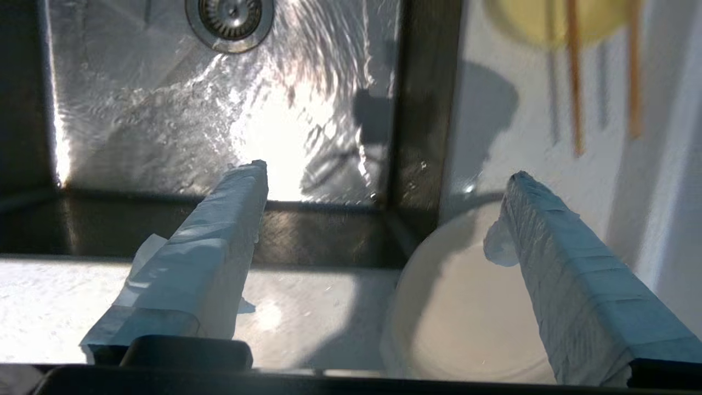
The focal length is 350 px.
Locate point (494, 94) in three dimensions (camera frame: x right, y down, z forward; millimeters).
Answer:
(126, -91, 306)

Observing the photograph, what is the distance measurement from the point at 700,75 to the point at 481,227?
201mm

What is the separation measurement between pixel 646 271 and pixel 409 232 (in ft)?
0.723

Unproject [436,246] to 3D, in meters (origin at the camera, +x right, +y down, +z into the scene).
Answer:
(0.078, 0.043, 0.321)

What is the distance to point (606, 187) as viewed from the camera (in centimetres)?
32.2

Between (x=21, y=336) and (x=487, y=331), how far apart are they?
1.415ft

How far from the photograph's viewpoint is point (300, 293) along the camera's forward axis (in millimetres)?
337

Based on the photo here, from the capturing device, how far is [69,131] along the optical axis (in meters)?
0.494

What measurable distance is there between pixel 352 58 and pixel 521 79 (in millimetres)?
255

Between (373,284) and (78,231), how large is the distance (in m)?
0.328

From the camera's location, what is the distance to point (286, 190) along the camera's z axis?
53.1cm

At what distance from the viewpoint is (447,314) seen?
0.340 m

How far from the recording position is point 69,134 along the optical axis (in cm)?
49.5

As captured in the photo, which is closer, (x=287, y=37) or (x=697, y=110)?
(x=697, y=110)

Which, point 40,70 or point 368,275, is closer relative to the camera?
point 368,275

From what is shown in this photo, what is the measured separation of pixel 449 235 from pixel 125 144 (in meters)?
0.464

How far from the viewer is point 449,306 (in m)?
0.339

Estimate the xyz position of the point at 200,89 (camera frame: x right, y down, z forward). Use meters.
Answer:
(-0.208, -0.152, 0.491)

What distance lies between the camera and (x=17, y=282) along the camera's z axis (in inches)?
12.34

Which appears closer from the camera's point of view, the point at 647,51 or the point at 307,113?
the point at 647,51

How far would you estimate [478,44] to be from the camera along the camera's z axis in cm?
29.4
